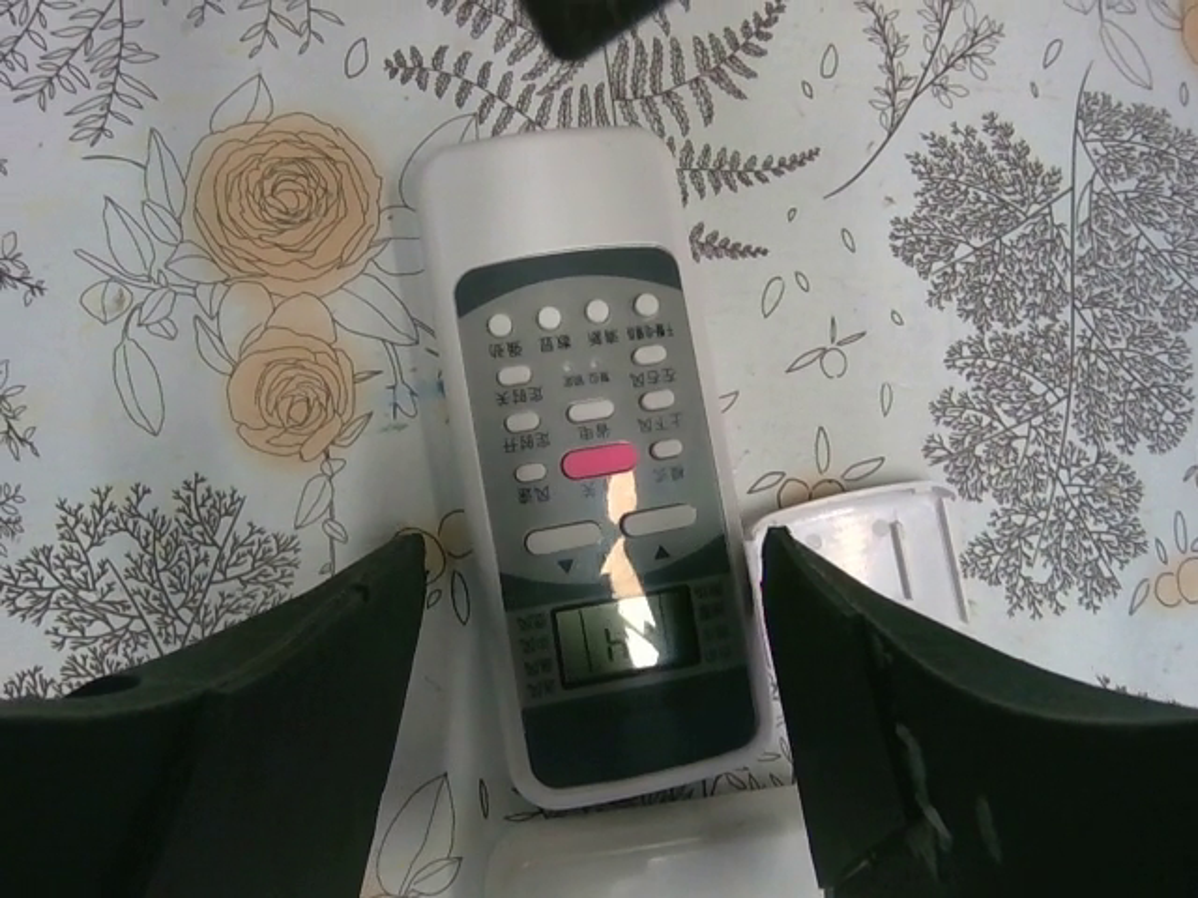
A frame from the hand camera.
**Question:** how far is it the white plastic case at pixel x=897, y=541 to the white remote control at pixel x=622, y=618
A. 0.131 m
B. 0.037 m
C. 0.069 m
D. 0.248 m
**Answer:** C

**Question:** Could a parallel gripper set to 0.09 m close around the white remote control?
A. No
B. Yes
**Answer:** B

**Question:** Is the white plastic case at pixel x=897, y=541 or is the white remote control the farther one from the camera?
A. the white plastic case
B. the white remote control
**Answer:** A

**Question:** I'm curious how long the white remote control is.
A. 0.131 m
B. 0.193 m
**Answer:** A

